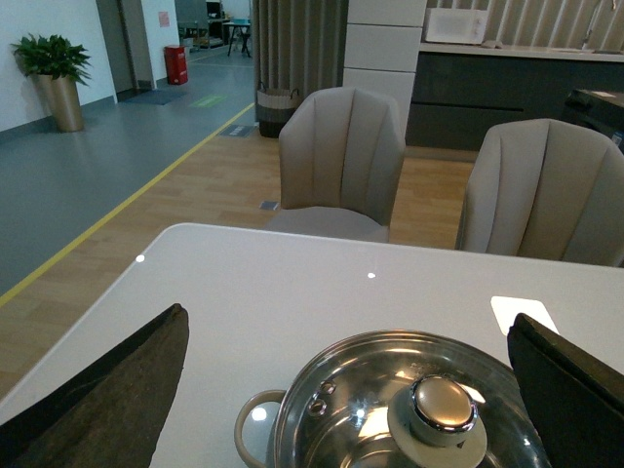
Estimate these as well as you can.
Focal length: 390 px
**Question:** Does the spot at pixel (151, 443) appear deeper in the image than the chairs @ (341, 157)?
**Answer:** nope

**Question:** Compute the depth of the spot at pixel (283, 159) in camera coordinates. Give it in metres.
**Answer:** Depth: 1.487 metres.

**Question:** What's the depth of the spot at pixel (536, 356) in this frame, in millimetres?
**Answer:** I'd estimate 88 millimetres.

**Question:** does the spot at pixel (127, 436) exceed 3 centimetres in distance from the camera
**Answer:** yep

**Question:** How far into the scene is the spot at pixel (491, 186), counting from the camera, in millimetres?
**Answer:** Depth: 1081 millimetres.

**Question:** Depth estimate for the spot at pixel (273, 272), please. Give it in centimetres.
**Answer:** Depth: 72.7 centimetres.

